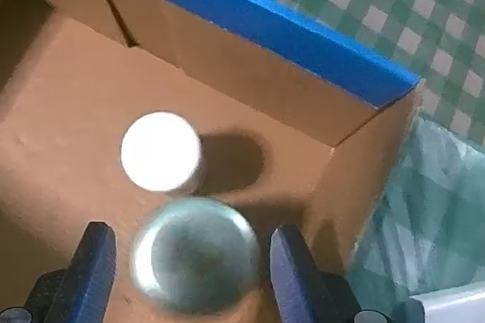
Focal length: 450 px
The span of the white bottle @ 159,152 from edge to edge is 3.2 centimetres.
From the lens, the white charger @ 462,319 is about 17.3 centimetres away.
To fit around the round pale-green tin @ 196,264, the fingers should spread 4.7 centimetres.
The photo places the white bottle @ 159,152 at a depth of 17.3 centimetres.
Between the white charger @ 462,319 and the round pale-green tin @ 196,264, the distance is 13.9 centimetres.
